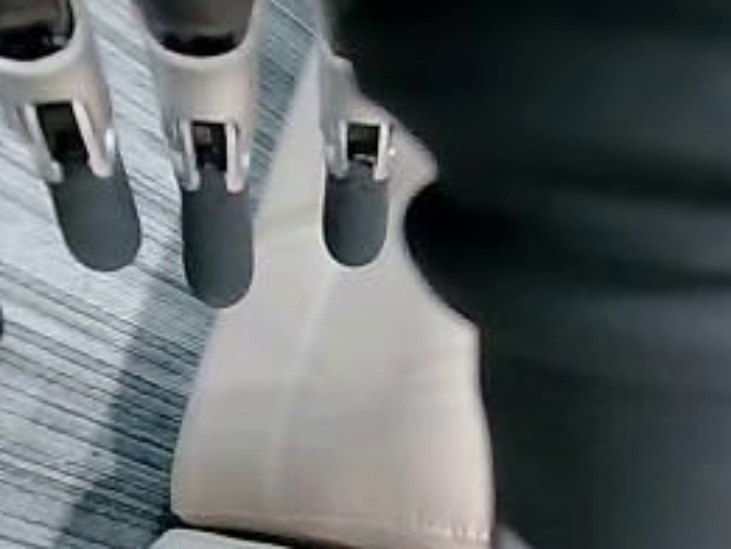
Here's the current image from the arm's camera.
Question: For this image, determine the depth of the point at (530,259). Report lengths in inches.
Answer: 2.5

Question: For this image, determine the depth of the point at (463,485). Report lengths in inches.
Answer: 14.3

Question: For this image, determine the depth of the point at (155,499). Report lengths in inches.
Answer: 24.2

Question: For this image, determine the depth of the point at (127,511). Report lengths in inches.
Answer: 23.7

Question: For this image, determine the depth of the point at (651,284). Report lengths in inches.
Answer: 2.4

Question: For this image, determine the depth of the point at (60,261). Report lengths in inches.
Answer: 24.3

